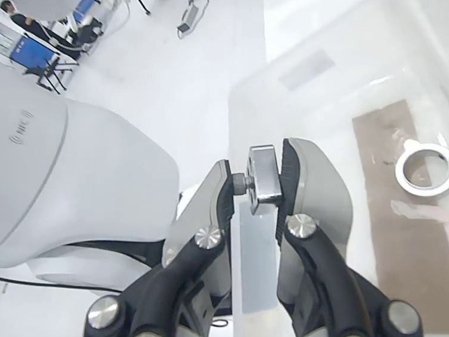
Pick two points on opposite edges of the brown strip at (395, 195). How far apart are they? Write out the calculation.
Physical span ≈ 21.2 cm
Endpoints: (374, 111), (431, 332)
Span in the image = √((431 - 374)² + (332 - 111)²) = 228 px
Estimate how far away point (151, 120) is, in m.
2.24
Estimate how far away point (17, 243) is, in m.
0.30
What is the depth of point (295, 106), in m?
0.37
